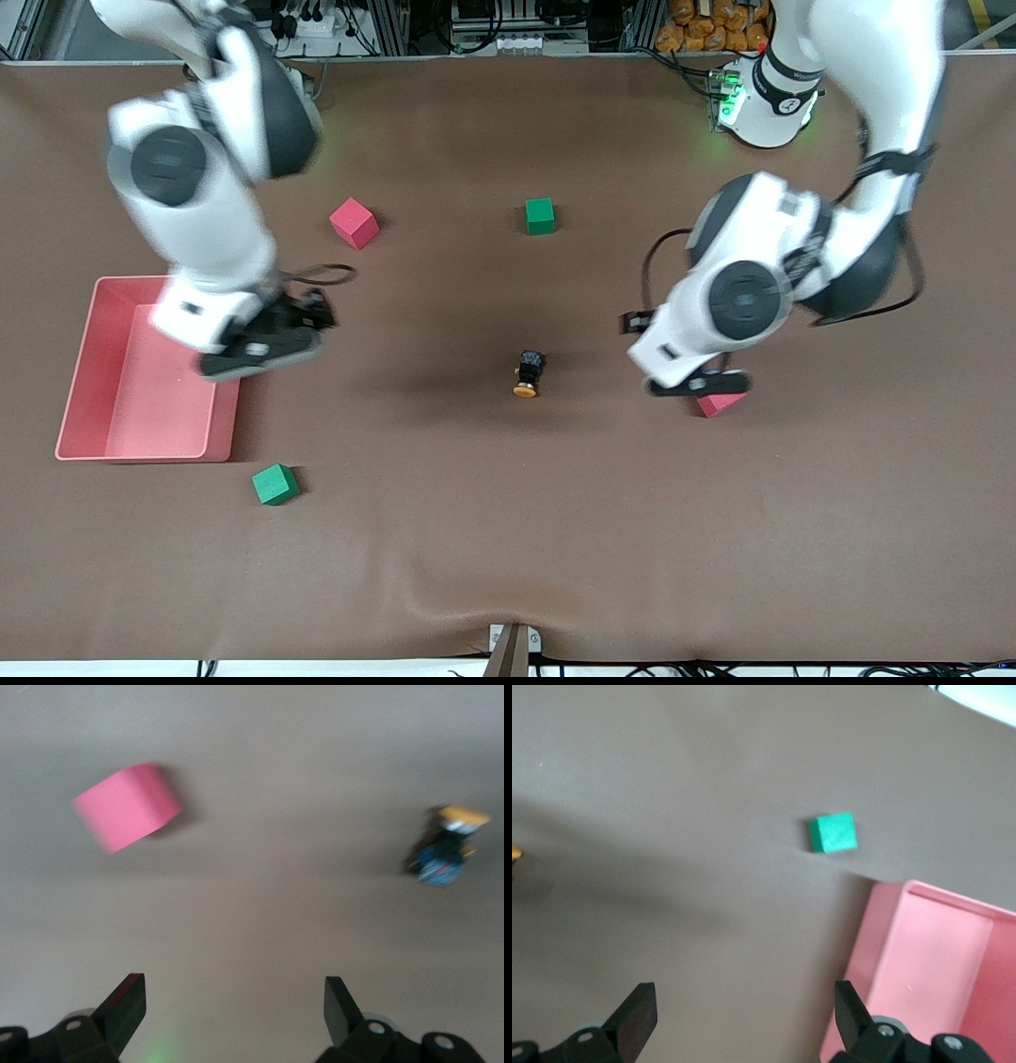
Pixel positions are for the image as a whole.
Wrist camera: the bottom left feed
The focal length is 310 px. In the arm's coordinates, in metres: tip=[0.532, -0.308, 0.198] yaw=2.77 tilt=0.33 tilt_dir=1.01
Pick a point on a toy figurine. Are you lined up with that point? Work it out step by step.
Toy figurine: at (446, 845)
Spot straight below the gripper: (256, 860)
Offset right in the picture ~ 0.196 m
Offset up in the picture ~ 0.026 m
Picture right, in the arm's axes = (cos(yaw), sin(yaw)) = (cos(2.77), sin(2.77)) = (-0.932, 0.363)
Picture up, in the arm's axes = (-sin(yaw), cos(yaw)) = (-0.363, -0.932)
Move = offset right * picture right + offset up * picture up = 0.196 * (-0.932, 0.363) + 0.026 * (-0.363, -0.932) = (-0.192, 0.047) m
New position = tip + move = (0.532, -0.308) + (-0.192, 0.047) = (0.340, -0.261) m
Distance to move = sqrt((-0.192)**2 + 0.047**2) = 0.198 m
Lined up (within 0.02 m)? 0.198 >= 0.02, so no
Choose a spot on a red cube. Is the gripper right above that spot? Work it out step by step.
Red cube: at (126, 807)
Spot straight below the gripper: (256, 860)
Offset right in the picture ~ -0.112 m
Offset up in the picture ~ 0.073 m
Picture right, in the arm's axes = (cos(yaw), sin(yaw)) = (cos(2.77), sin(2.77)) = (-0.932, 0.363)
Picture up, in the arm's axes = (-sin(yaw), cos(yaw)) = (-0.363, -0.932)
Move = offset right * picture right + offset up * picture up = -0.112 * (-0.932, 0.363) + 0.073 * (-0.363, -0.932) = (0.078, -0.109) m
New position = tip + move = (0.532, -0.308) + (0.078, -0.109) = (0.610, -0.417) m
Distance to move = sqrt(0.078**2 + (-0.109)**2) = 0.134 m
Lined up (within 0.02 m)? 0.134 >= 0.02, so no
